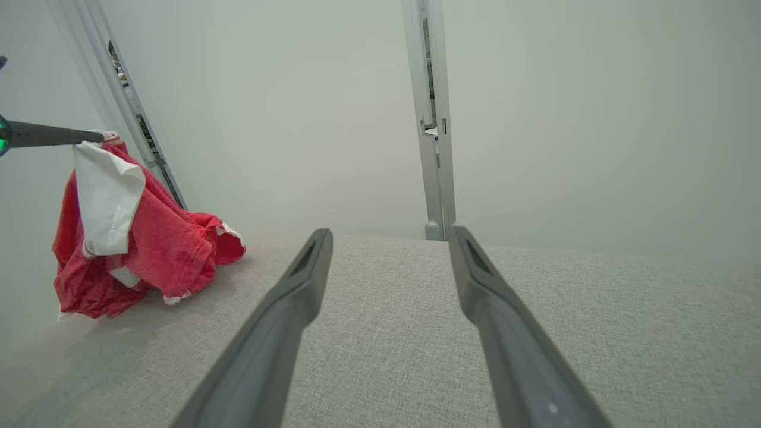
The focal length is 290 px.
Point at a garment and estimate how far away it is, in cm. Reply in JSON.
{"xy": [133, 244], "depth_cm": 34.6}
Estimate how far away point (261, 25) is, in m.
0.743
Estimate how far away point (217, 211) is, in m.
1.136
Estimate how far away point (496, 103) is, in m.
0.609
